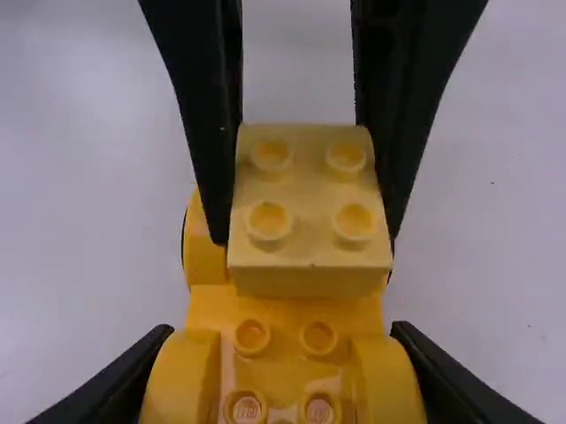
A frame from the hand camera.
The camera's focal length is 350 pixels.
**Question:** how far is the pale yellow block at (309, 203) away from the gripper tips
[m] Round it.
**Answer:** 0.04 m

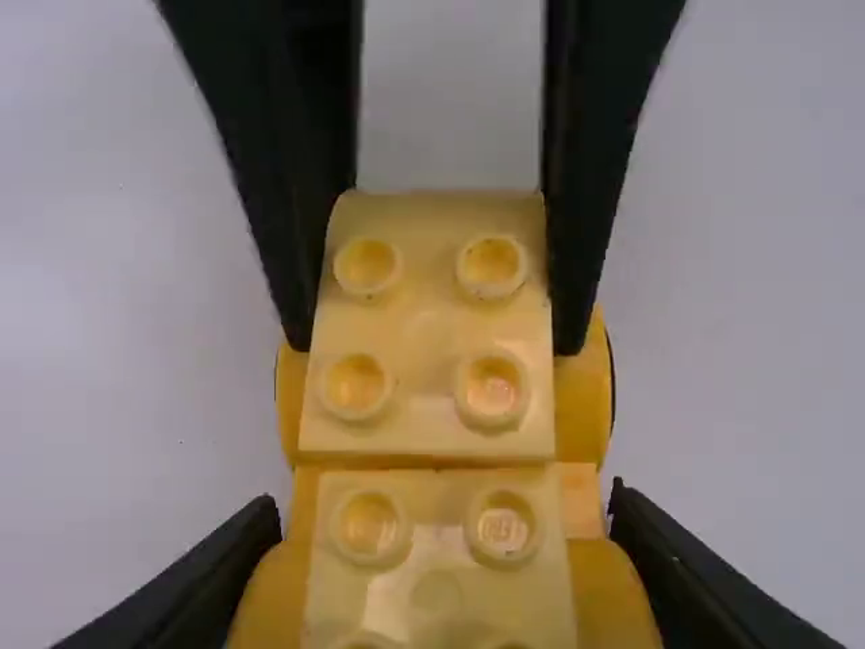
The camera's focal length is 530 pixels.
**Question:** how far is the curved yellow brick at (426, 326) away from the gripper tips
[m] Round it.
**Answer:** 0.04 m

